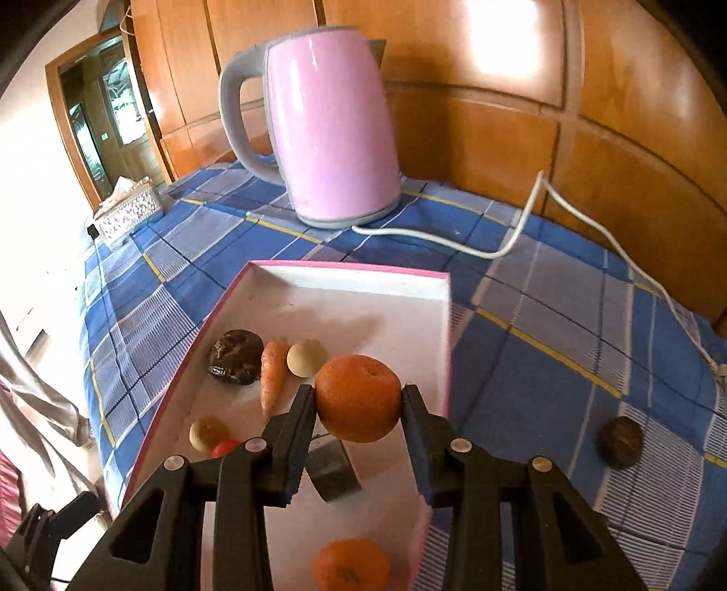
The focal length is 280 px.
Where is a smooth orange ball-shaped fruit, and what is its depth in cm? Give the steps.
Location: (357, 390)
Opposite edges: (315, 398), (400, 398)
Size in the image = 400 − 315 = 85 px
Physical size ≈ 3.6 cm
Depth = focal length × physical size / size in the image = 280 × 3.6 / 85 = 11.9 cm
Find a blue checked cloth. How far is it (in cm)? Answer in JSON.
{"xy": [564, 341], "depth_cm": 19.6}
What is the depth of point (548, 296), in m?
0.227
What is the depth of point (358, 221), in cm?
31.5
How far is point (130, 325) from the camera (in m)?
0.271
